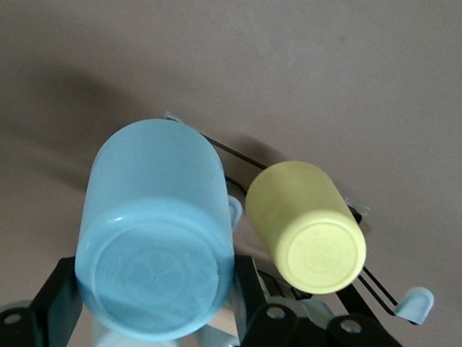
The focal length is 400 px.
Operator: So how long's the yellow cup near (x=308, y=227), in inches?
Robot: 3.9
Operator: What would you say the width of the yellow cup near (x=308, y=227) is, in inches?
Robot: 2.5
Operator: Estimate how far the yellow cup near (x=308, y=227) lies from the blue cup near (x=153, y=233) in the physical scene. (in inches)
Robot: 6.1
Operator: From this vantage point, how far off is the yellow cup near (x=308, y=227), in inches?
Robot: 10.1
